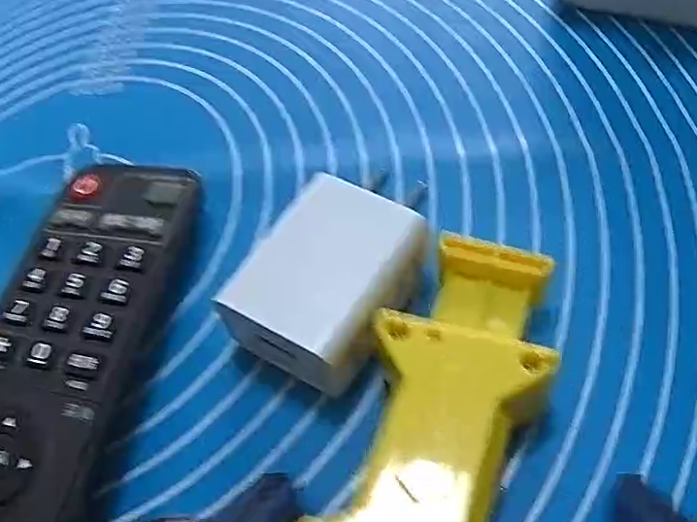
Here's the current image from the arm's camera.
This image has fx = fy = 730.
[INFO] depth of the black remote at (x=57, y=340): 164 mm.
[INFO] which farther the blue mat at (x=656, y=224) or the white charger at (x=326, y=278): The blue mat.
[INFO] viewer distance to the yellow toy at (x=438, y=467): 133 mm.
